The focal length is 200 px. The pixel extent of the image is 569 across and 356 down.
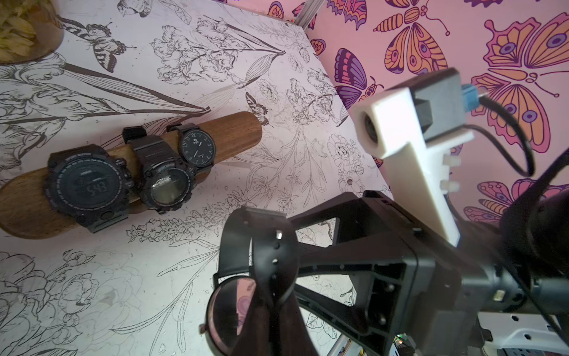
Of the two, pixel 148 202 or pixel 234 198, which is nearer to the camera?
pixel 148 202

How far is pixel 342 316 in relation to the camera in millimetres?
121

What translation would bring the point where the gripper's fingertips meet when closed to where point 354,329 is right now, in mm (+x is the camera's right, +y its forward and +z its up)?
(46, 21, -34)

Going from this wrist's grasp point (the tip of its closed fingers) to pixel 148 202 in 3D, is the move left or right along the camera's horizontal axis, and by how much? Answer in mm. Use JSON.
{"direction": "left", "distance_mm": 114}

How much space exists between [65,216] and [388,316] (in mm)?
232

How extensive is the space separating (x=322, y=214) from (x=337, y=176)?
1.160 feet

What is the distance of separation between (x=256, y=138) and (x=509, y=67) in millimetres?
540

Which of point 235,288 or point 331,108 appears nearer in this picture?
point 235,288

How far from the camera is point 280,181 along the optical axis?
0.391 meters

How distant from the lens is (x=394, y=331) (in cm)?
11.0

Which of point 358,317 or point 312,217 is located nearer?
point 358,317

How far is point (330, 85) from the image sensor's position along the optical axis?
2.131 feet

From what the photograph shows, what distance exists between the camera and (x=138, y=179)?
180mm

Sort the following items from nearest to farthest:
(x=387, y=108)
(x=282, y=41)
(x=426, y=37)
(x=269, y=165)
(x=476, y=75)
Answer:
1. (x=387, y=108)
2. (x=269, y=165)
3. (x=476, y=75)
4. (x=426, y=37)
5. (x=282, y=41)

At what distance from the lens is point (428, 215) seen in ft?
0.386

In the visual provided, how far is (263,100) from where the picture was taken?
449 mm

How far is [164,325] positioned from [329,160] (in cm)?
42.6

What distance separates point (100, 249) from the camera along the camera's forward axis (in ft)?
0.718

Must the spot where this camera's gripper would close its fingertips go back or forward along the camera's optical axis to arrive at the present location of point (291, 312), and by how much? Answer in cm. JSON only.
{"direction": "back", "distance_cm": 2.6}

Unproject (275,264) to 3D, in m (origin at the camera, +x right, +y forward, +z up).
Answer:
(0.000, 0.083, -0.035)

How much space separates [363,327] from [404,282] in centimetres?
3.9

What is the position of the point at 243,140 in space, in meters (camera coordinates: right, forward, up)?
(-0.043, 0.276, 0.044)

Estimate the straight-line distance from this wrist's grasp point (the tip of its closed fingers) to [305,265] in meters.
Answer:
0.026

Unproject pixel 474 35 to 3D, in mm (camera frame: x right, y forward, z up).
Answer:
(430, 430, 281)

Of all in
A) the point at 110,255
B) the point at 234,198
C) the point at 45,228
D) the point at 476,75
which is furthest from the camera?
the point at 476,75

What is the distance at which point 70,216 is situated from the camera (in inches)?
6.08

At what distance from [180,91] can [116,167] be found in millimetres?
218
